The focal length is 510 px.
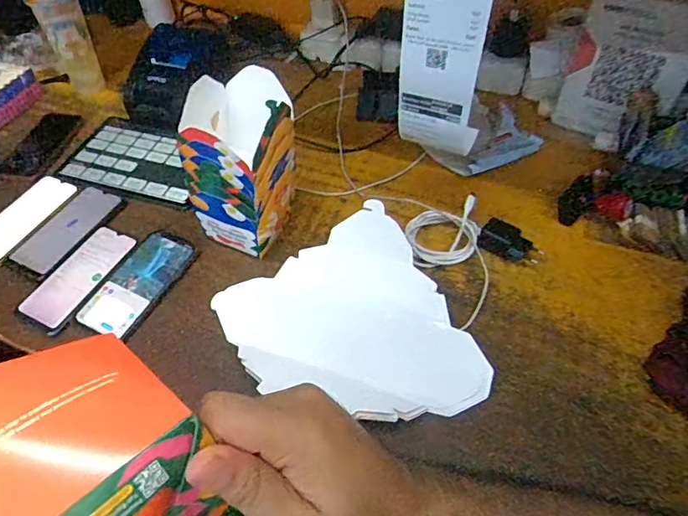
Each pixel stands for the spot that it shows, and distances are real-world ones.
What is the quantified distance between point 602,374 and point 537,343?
69 mm

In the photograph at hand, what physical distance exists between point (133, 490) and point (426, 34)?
46.2 cm

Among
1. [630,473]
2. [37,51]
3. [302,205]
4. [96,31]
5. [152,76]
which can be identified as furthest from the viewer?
[96,31]

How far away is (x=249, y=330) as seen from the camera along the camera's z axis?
589 mm

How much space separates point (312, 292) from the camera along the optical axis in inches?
23.78

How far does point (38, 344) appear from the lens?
57.8 cm

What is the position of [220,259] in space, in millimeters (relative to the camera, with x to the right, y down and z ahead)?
(-163, 2, 658)

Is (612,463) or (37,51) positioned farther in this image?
(37,51)

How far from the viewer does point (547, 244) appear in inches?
25.92

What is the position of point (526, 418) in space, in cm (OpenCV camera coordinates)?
(18.5, 16.4, 53.5)

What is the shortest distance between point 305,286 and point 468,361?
20.2 cm

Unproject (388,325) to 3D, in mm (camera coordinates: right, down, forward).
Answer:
(50, 77, 582)

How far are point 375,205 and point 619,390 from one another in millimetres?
323

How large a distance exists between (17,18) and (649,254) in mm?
1197

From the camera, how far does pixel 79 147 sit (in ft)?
2.667

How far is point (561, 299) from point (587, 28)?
37.9cm

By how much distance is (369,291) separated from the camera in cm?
59.6

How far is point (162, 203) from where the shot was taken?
28.23 inches

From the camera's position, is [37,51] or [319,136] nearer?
[319,136]

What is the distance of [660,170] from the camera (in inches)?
25.87

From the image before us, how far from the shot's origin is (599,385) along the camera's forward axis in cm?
55.2

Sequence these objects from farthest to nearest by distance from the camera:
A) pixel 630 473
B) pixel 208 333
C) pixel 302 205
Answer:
pixel 302 205, pixel 208 333, pixel 630 473

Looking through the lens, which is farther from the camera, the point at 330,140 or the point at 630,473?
the point at 330,140
